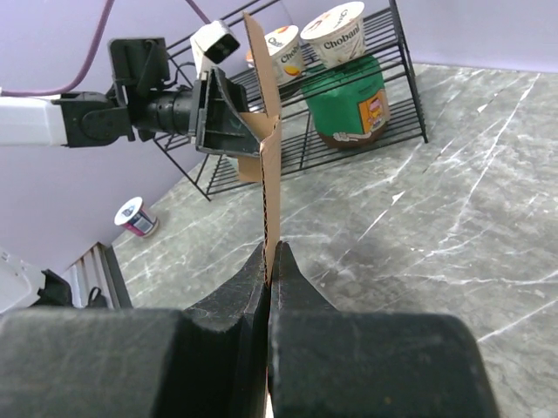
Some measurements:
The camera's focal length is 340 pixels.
1. I want the one farther from the camera, point column 68, row 261 or point column 418, row 46.
point column 68, row 261
2. I want the one farther from the camera, point column 341, row 243 or point column 252, row 195.
point column 252, row 195
3. I want the one farther from the camera, point column 164, row 64 or point column 312, row 219.
point column 312, row 219
4. Please report the distance between the lens and point column 39, row 232. Give it in cm.
74.3
